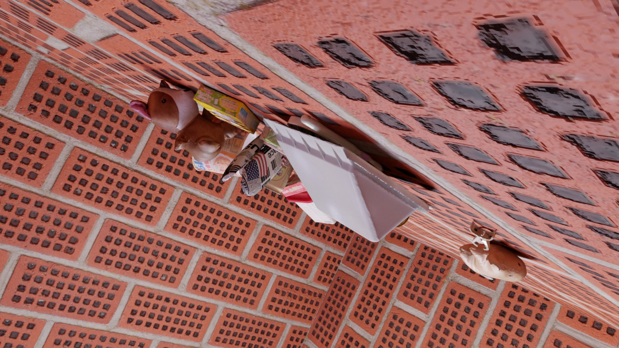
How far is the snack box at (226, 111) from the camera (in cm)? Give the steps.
Edges: (194, 94), (259, 124)
Actual size ≈ 13.2 cm
Apparent size = sqrt((259 - 194)^2 + (124 - 94)^2) = 72 px
Focal length ≈ 440 px
Distance = focal length * actual size / apparent size = 440 * 13.2 / 72 = 80.7 cm
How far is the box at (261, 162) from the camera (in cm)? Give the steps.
Edges: (280, 152), (244, 194)
Actual size ≈ 10.5 cm
Apparent size = sqrt((280 - 244)^2 + (194 - 152)^2) = 55 px
Distance = focal length * actual size / apparent size = 440 * 10.5 / 55 = 84.0 cm
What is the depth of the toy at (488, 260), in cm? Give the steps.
Edges: (460, 256), (526, 267)
Actual size ≈ 15.7 cm
Apparent size = sqrt((526 - 460)^2 + (267 - 256)^2) = 67 px
Distance = focal length * actual size / apparent size = 440 * 15.7 / 67 = 103.1 cm
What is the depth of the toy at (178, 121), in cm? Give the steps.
Edges: (150, 93), (220, 151)
Actual size ≈ 19.2 cm
Apparent size = sqrt((220 - 150)^2 + (151 - 93)^2) = 91 px
Distance = focal length * actual size / apparent size = 440 * 19.2 / 91 = 92.8 cm
